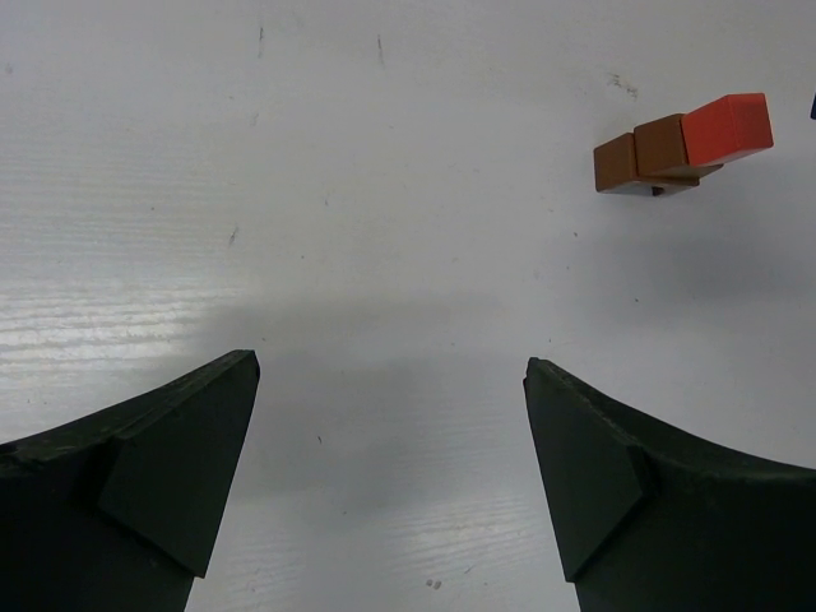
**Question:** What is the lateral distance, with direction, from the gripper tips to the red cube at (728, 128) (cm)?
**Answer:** right: 17.2

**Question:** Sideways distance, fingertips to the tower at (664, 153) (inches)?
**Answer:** right: 6.0

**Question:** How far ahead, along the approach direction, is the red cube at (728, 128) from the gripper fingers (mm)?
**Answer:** 157

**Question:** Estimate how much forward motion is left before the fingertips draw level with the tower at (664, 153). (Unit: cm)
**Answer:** 17.2

